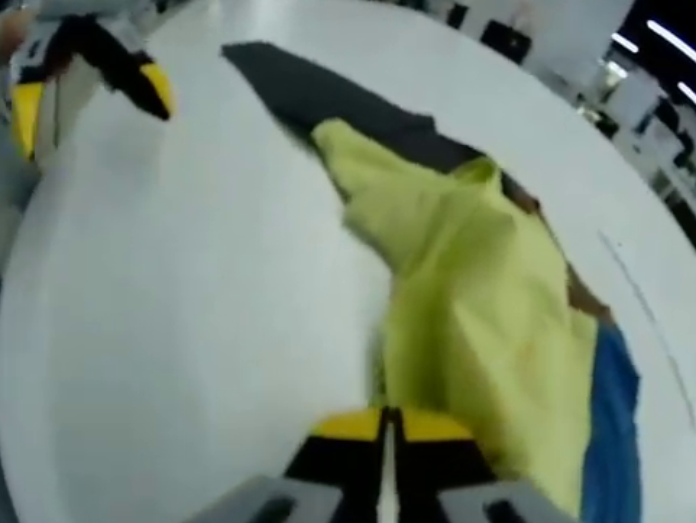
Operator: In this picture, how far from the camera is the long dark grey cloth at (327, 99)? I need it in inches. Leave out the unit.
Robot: 11.1
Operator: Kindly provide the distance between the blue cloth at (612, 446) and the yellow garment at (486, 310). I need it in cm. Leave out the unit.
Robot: 15.4
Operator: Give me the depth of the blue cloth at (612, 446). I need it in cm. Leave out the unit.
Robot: 11.4
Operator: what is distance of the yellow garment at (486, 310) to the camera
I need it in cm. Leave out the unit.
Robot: 11.6
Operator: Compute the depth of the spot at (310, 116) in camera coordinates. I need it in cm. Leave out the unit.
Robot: 25.1
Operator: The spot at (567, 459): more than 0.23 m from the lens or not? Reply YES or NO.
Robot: NO
